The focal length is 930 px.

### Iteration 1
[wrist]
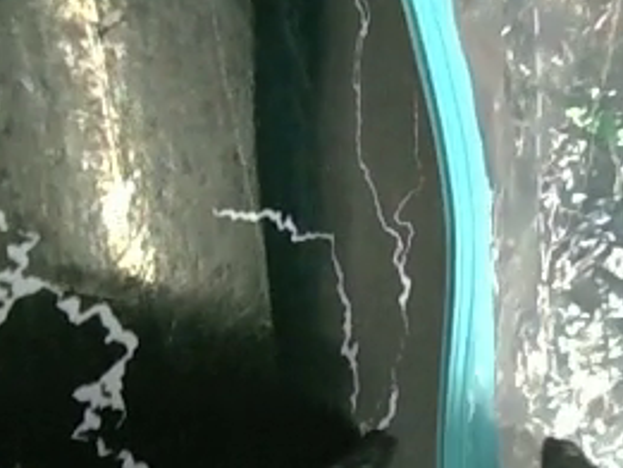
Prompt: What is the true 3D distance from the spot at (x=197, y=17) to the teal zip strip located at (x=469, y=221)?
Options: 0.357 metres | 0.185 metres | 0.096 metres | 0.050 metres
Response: 0.050 metres

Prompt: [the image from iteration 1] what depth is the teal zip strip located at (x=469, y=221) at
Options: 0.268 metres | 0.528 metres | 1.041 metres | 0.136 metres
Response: 0.136 metres


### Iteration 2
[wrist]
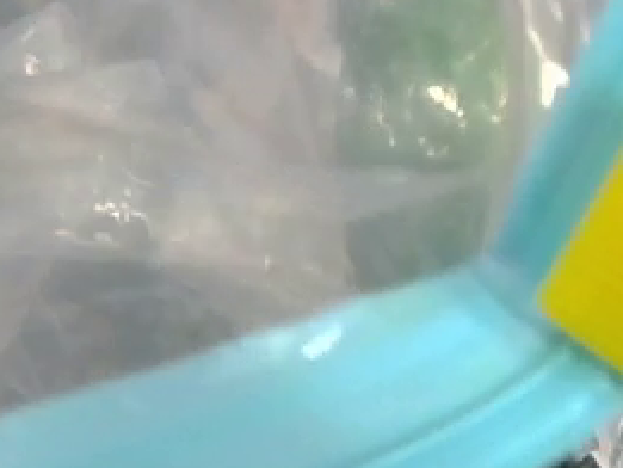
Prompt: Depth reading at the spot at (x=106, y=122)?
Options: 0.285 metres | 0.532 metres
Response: 0.285 metres

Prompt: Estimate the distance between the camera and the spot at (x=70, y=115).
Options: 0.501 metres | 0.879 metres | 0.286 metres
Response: 0.286 metres

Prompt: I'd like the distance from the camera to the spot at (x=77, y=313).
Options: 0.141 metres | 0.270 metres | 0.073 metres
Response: 0.270 metres


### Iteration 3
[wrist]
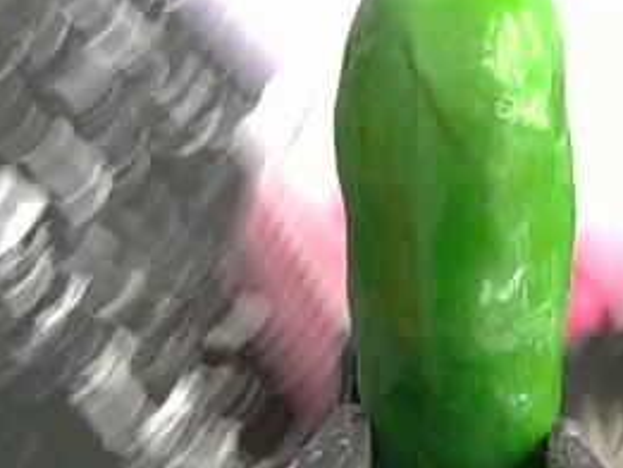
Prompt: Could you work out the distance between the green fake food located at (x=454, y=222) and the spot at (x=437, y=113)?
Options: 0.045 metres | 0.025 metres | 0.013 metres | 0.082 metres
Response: 0.013 metres

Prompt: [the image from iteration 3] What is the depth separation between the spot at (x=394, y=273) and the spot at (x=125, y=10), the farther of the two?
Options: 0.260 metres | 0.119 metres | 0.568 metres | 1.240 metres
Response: 0.568 metres

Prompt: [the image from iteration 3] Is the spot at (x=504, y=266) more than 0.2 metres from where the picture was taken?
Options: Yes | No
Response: No

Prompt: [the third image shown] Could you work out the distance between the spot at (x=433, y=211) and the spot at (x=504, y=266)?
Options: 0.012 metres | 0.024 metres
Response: 0.012 metres

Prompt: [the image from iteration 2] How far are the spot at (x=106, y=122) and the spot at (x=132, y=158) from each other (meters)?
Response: 0.013 metres

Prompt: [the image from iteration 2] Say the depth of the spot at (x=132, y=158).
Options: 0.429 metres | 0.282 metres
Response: 0.282 metres

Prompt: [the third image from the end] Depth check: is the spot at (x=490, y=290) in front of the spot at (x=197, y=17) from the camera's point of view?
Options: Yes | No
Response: No

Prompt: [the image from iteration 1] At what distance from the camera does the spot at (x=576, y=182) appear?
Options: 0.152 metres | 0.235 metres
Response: 0.152 metres

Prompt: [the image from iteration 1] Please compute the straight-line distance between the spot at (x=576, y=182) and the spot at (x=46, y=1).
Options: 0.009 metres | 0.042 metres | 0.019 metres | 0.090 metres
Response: 0.090 metres

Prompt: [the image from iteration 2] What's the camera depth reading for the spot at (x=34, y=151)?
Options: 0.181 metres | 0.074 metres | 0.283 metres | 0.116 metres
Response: 0.283 metres

